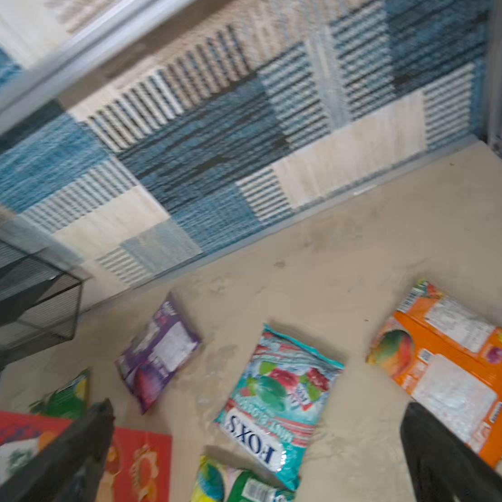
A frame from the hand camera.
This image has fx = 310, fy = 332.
- What forward advance puts the fingertips level with the teal pouch? Use cm. Not visible? Then just say "NOT_FOUND".
- Roughly 20.3 centimetres
- How far is the orange pouch from the end effector fingertips? Use cm. Not visible? Then just say "NOT_FOUND".
- Roughly 32.2 centimetres
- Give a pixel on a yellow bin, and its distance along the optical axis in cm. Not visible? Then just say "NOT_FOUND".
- NOT_FOUND
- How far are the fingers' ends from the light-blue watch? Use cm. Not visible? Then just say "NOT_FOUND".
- NOT_FOUND
